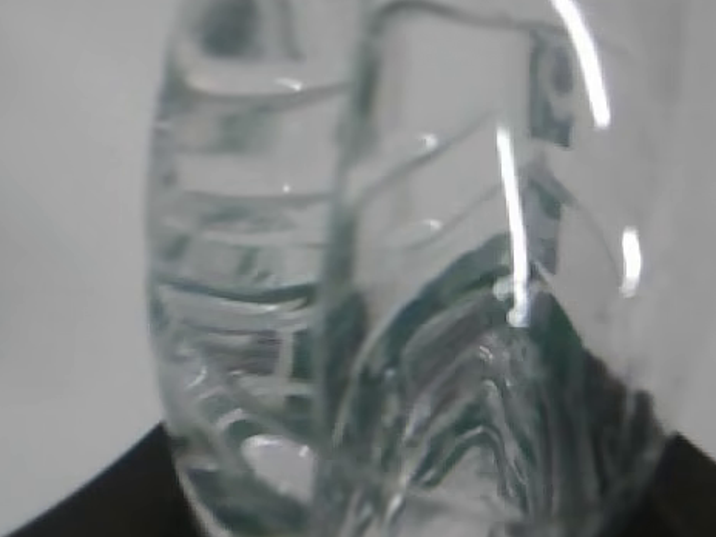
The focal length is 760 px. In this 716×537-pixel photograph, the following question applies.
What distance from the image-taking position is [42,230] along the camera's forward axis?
1.147 ft

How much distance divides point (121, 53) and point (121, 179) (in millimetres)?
63

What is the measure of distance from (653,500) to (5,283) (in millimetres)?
320

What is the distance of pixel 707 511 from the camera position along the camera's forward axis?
74 mm

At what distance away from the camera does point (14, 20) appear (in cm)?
30.1

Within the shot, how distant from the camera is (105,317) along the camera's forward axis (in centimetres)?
40.7

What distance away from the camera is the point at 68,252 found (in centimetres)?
36.8

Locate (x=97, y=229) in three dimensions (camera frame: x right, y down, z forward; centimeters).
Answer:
(-12.6, -2.0, 38.0)

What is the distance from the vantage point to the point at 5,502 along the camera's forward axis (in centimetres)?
38.9

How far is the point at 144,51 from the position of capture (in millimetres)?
367

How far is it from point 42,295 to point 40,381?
4.8 centimetres

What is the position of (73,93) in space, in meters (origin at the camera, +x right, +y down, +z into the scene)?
(-0.124, -0.077, 0.339)

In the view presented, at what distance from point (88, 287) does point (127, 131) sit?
80mm

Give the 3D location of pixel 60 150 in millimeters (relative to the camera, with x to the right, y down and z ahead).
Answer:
(-131, -53, 344)

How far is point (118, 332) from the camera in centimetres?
42.1

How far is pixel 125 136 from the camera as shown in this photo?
375mm
